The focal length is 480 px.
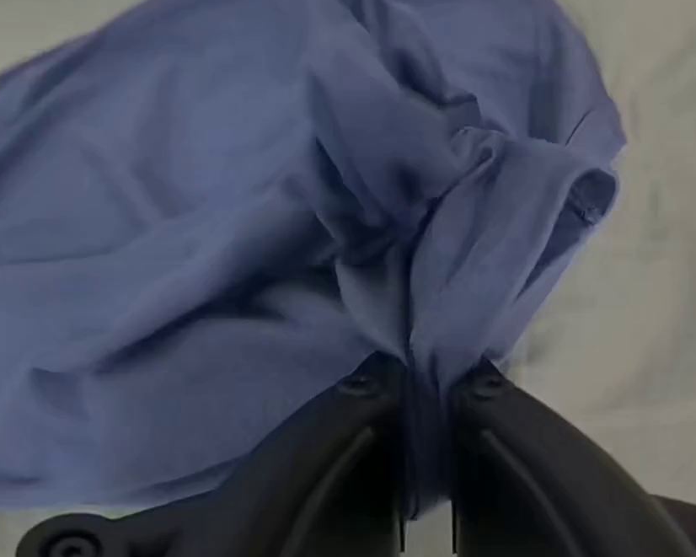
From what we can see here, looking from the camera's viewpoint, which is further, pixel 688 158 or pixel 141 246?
pixel 141 246

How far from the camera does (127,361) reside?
0.18 metres

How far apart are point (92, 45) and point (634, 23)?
32.9 cm

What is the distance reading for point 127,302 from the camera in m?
0.19

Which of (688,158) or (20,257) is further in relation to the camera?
(20,257)

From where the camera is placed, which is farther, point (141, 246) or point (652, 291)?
point (141, 246)

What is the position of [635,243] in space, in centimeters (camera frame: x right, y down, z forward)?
(10.1, -0.8, 14.9)

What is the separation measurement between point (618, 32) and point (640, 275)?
127 mm

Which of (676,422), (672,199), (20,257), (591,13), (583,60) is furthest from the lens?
(20,257)

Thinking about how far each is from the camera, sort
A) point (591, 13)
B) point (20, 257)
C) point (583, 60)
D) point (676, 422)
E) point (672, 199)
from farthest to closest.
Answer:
point (20, 257) → point (591, 13) → point (583, 60) → point (672, 199) → point (676, 422)

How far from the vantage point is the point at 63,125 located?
255 mm

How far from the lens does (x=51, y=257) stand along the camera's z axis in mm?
219

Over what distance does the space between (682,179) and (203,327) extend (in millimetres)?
190

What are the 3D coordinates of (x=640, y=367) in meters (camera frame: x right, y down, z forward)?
(0.091, 0.034, 0.135)

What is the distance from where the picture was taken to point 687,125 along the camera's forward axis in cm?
15.6

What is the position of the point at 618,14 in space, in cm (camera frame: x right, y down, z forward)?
(13.5, -12.8, 18.6)

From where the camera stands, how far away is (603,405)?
135mm

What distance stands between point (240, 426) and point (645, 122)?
0.19m

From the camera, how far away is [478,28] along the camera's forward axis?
0.606 ft

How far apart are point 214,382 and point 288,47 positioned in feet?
0.50

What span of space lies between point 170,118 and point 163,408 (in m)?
0.14

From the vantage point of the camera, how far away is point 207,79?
8.89 inches

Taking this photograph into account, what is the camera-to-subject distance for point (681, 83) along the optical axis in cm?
16.3
